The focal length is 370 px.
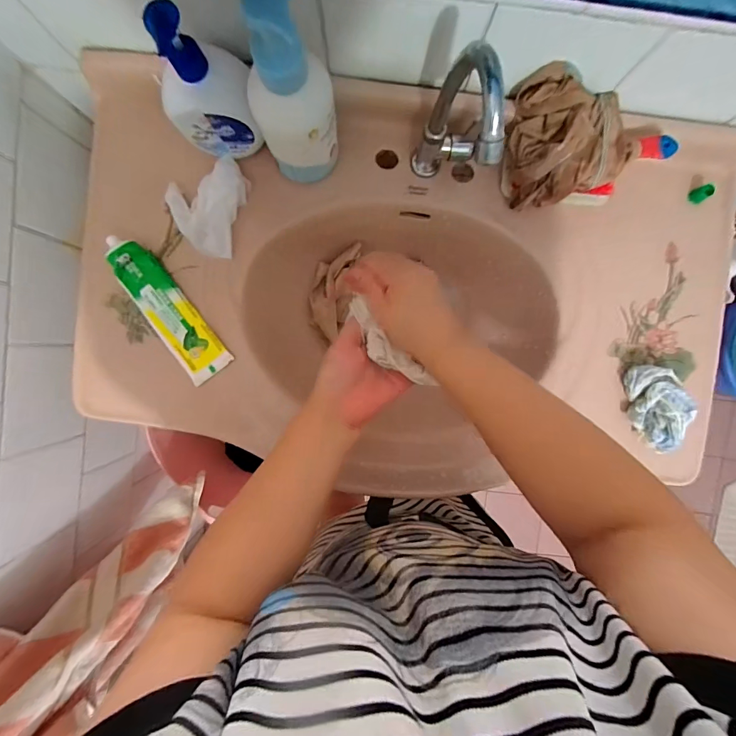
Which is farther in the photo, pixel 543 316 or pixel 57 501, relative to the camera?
pixel 57 501

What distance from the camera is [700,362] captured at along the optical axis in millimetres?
467

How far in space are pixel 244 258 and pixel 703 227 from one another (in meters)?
0.570

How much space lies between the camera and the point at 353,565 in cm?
31.7

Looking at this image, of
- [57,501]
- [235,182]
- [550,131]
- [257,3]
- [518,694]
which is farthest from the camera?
[57,501]

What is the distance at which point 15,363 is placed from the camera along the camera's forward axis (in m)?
0.490

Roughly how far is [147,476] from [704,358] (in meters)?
0.976

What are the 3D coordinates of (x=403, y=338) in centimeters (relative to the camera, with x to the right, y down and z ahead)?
(3.4, -2.8, 35.7)

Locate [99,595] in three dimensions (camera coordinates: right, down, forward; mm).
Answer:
(-415, 351, 578)

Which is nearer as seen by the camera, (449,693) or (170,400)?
(449,693)

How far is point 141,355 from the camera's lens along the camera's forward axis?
1.556 ft

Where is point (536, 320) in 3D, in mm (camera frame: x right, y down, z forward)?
(222, -63, 492)

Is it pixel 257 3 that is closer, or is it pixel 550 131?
pixel 257 3

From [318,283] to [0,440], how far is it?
461 millimetres

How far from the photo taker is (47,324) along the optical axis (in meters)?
0.528

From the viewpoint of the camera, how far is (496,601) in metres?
0.228

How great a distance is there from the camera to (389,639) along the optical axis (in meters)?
0.231

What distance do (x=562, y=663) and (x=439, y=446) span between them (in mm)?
290

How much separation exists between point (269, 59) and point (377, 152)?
177mm

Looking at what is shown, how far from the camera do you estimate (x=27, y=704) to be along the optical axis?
0.425 meters

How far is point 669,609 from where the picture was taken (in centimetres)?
20.7

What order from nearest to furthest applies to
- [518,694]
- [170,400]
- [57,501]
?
[518,694] → [170,400] → [57,501]

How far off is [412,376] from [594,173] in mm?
297
